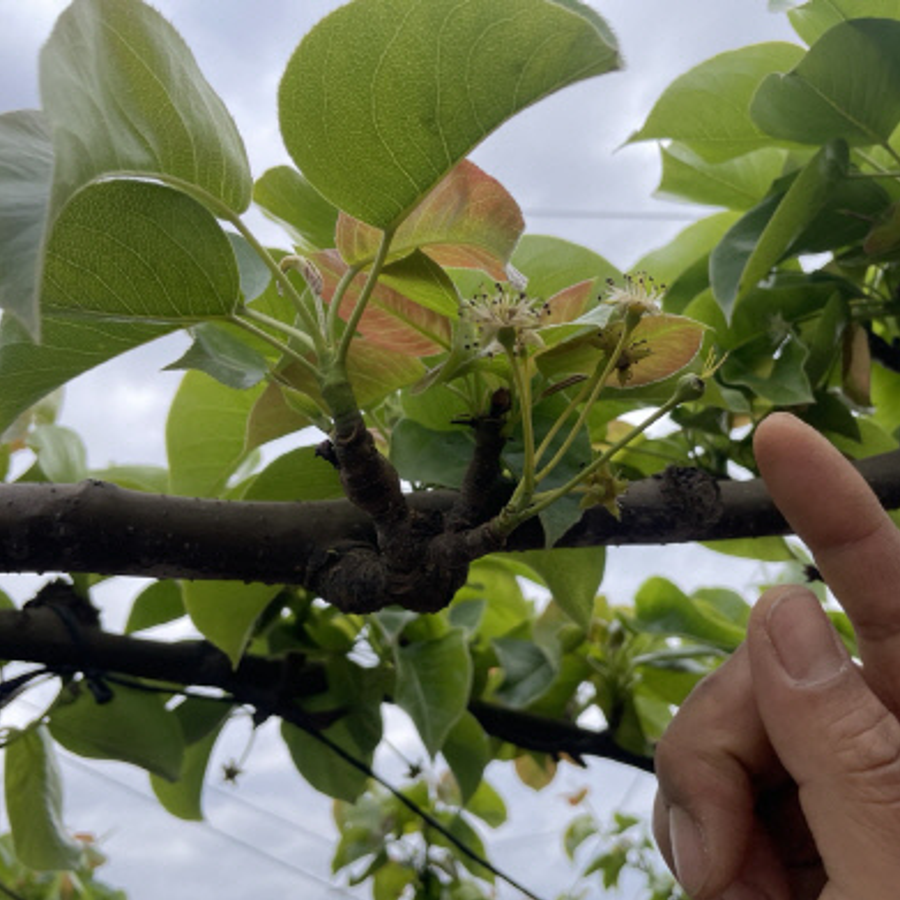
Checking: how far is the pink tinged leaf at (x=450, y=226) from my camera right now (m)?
around 0.429 m
